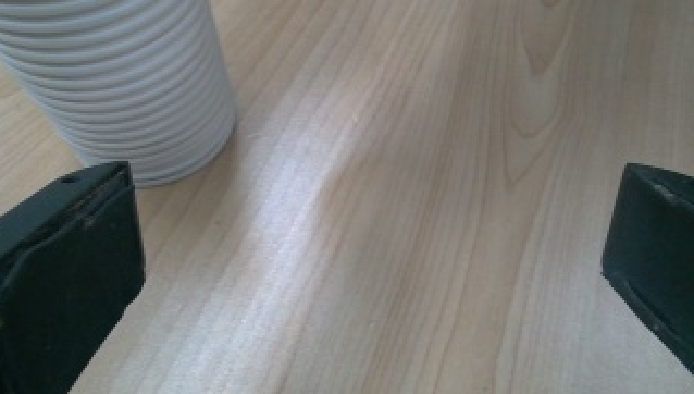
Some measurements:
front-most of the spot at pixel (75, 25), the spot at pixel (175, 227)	spot at pixel (75, 25)
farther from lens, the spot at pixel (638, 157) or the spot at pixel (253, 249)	spot at pixel (638, 157)
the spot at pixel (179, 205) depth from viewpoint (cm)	19.1
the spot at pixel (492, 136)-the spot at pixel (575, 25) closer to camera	spot at pixel (492, 136)
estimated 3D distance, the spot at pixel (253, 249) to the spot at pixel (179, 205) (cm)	3.7
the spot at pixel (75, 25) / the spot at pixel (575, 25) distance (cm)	24.3
